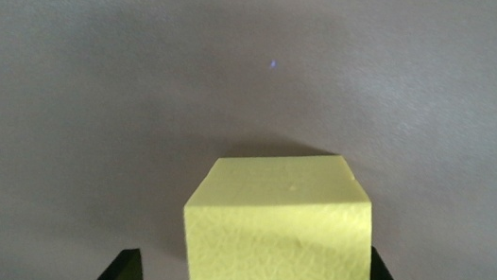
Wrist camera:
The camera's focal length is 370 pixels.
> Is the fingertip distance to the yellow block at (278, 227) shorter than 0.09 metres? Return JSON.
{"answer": true}
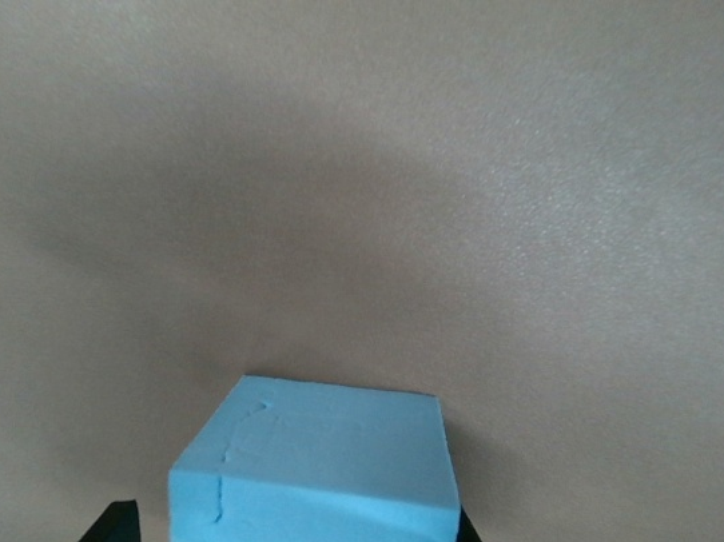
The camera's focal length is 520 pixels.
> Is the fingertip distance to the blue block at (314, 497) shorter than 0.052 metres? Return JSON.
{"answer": false}
